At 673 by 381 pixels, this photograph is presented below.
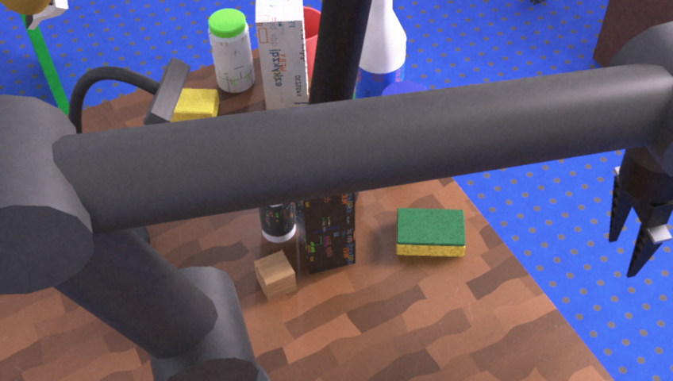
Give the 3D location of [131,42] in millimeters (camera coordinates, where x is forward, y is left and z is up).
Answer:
(2800, 700, 505)

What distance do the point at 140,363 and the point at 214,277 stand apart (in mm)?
272

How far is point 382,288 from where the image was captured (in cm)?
116.0

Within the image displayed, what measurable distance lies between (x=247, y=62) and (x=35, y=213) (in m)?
0.82

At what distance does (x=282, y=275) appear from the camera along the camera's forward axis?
1126 mm

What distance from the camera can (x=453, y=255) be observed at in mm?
1189

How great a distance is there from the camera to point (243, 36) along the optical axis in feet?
4.36

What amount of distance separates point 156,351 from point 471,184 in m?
1.66

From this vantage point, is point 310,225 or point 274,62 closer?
point 310,225

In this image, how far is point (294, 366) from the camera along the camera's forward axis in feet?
3.57

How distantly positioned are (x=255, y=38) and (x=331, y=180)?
2180mm

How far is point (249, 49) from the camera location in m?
1.36

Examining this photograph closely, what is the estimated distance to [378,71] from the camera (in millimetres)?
1218

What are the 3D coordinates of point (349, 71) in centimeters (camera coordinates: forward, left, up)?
(102.9, -1.6, 14.9)

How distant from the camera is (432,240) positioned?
3.842ft

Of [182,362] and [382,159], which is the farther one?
[182,362]

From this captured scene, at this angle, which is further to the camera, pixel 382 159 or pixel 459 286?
pixel 459 286
